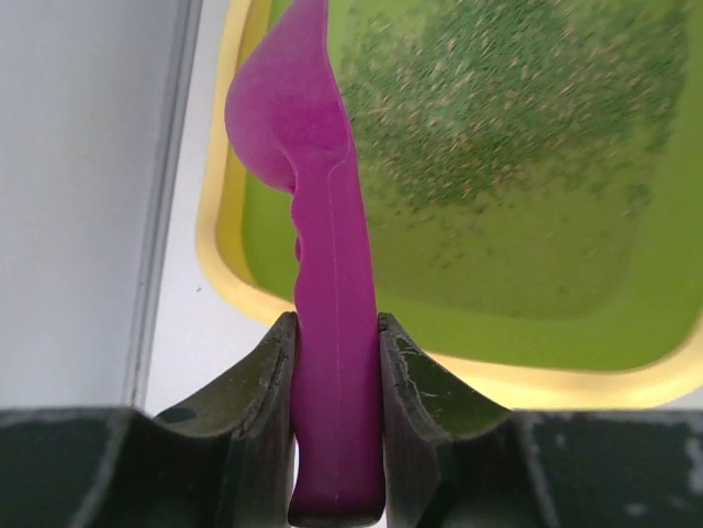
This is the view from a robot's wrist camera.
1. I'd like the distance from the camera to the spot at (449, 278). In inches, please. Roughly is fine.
approx. 13 inches
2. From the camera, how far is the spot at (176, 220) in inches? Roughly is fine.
approx. 17 inches
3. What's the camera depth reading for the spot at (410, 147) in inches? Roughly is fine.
approx. 14 inches
